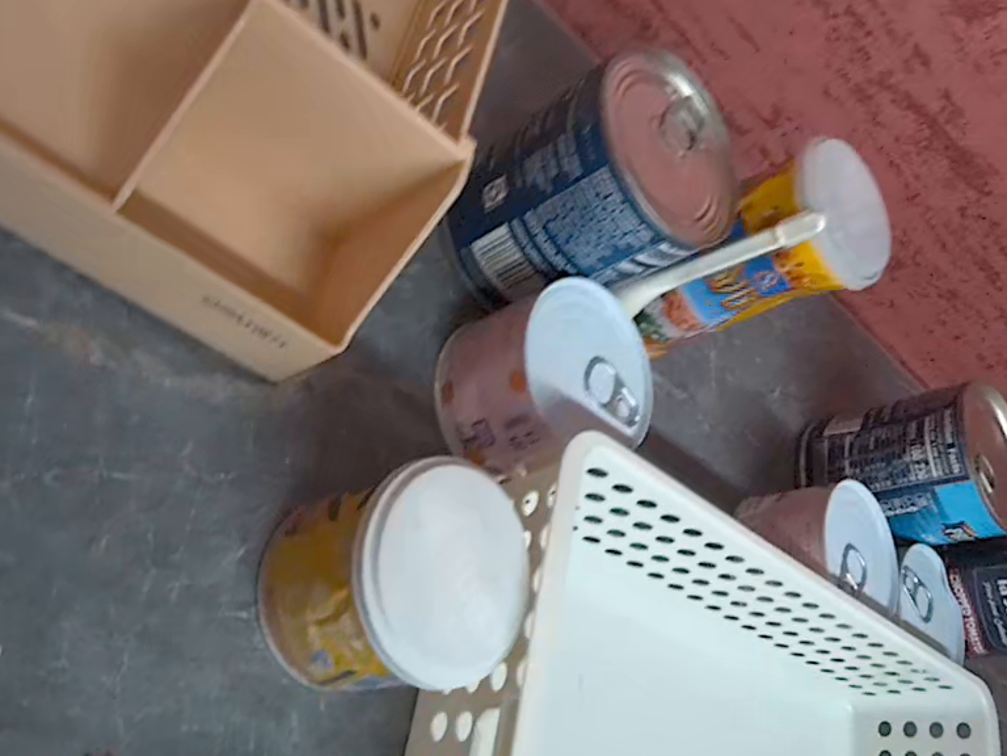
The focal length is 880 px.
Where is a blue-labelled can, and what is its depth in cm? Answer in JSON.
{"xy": [602, 193], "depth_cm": 35.4}
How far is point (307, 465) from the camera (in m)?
0.338
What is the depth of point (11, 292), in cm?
28.3
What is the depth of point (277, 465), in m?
0.329
